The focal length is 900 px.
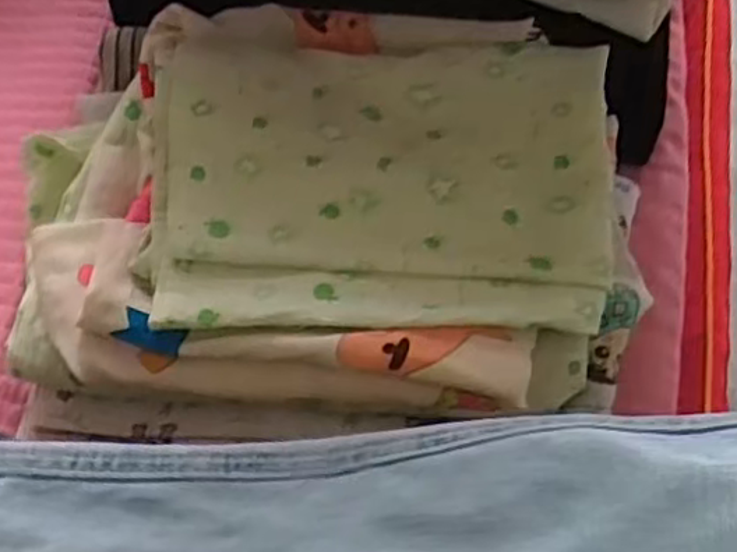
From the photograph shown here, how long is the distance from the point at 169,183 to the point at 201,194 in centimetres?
1.6

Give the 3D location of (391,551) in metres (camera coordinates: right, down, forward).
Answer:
(0.009, 0.106, 0.348)

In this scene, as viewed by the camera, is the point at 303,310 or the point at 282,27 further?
the point at 282,27

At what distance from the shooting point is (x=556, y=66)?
445 mm

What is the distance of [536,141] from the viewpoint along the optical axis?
1.450ft

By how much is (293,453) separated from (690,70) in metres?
0.356

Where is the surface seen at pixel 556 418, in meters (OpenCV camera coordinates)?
(0.072, 0.055, 0.350)

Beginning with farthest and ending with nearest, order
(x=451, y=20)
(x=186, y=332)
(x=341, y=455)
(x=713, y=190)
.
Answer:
1. (x=713, y=190)
2. (x=451, y=20)
3. (x=186, y=332)
4. (x=341, y=455)

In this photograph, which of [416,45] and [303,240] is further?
[416,45]

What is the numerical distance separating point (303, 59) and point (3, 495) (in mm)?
255

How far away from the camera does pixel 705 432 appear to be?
331 mm

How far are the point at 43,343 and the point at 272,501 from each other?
0.153 m

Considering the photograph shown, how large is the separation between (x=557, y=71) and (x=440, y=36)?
6.3 centimetres

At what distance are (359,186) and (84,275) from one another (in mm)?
140

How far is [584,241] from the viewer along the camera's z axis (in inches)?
16.67

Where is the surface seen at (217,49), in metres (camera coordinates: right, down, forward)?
(-0.077, -0.115, 0.457)

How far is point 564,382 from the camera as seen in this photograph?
0.424 m

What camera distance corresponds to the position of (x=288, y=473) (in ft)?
1.210

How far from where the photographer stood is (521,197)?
434 millimetres

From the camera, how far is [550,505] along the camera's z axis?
0.331m

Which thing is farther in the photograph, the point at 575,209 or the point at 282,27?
the point at 282,27

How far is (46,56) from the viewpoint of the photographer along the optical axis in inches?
22.57

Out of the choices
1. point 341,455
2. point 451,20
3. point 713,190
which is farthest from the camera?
point 713,190
